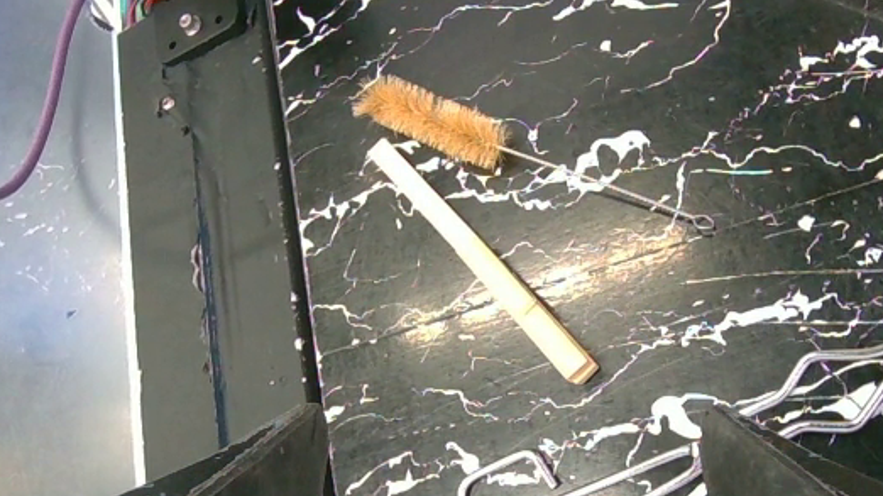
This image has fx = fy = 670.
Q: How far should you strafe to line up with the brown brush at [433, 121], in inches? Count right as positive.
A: -1.6
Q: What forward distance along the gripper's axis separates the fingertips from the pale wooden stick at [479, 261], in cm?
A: 15.4
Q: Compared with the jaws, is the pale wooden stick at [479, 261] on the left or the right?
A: left
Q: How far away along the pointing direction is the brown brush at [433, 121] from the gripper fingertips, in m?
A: 0.225
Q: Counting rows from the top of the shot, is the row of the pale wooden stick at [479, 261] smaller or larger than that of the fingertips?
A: smaller
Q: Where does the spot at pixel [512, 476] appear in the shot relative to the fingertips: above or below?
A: below
